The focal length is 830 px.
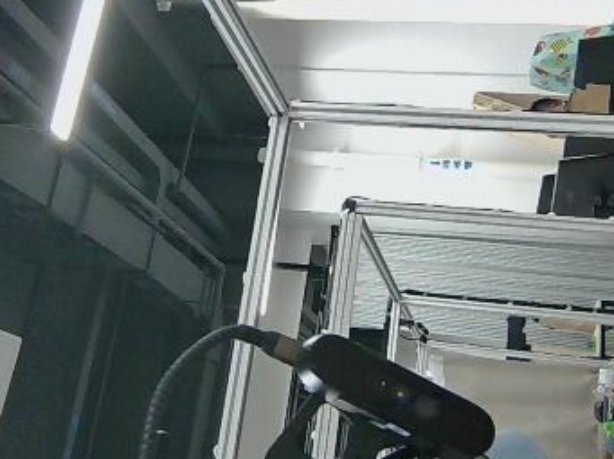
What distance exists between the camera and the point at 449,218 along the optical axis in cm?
211.0

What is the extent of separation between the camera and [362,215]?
6.783 ft

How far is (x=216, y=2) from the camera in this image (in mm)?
1115

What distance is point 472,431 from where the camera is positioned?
36.6 centimetres

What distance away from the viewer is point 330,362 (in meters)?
0.364

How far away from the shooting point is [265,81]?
1.353 m

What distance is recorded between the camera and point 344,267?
2.033 metres

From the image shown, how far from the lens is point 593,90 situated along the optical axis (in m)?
2.138

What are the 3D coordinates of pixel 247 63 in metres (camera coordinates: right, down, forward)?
(-0.094, -0.261, 1.288)

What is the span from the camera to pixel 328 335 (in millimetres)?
370
